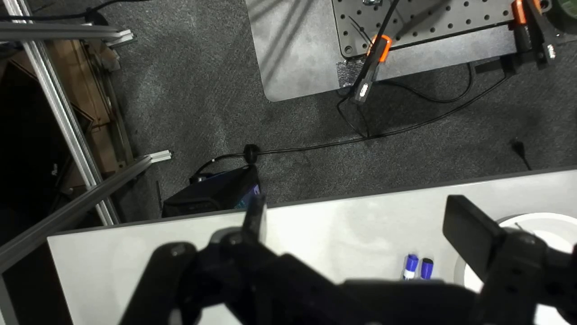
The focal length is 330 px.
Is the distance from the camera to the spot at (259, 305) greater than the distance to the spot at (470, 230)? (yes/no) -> no
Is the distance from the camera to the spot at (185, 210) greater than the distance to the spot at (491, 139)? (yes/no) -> no
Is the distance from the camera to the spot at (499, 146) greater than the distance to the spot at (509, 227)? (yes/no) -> yes
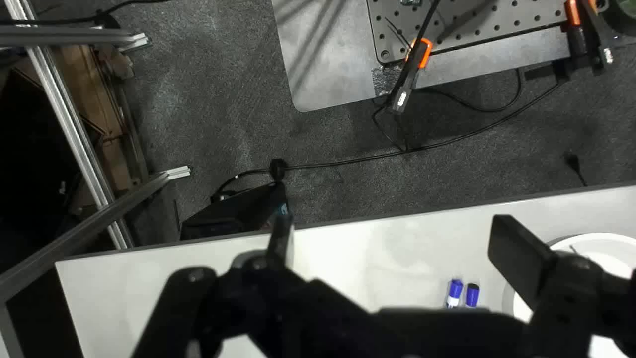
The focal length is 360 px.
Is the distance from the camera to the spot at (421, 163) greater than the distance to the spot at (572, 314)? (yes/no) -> yes
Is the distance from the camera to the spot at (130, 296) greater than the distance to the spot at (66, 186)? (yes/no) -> no
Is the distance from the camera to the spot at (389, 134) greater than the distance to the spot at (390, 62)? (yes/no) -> yes
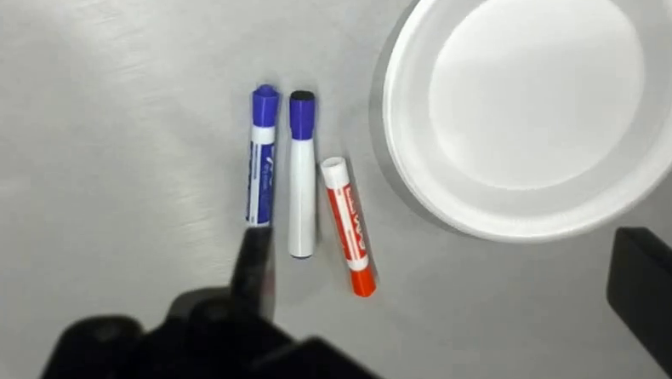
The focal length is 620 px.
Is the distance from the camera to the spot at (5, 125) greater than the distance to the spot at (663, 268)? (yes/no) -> yes
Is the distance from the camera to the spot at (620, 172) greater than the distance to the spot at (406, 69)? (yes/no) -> yes
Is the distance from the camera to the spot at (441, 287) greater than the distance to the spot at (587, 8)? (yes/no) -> yes
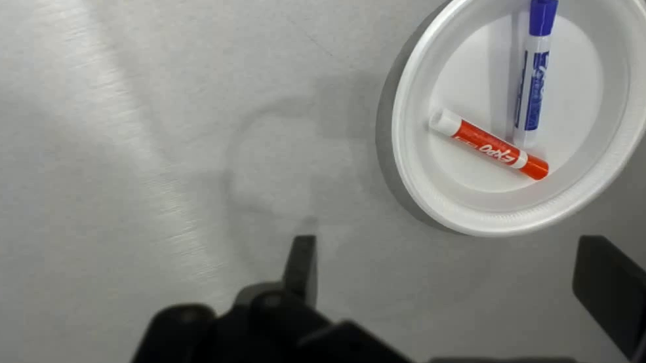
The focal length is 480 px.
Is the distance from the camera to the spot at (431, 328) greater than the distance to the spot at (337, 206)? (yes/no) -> yes
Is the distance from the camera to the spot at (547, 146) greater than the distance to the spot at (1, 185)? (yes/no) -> yes
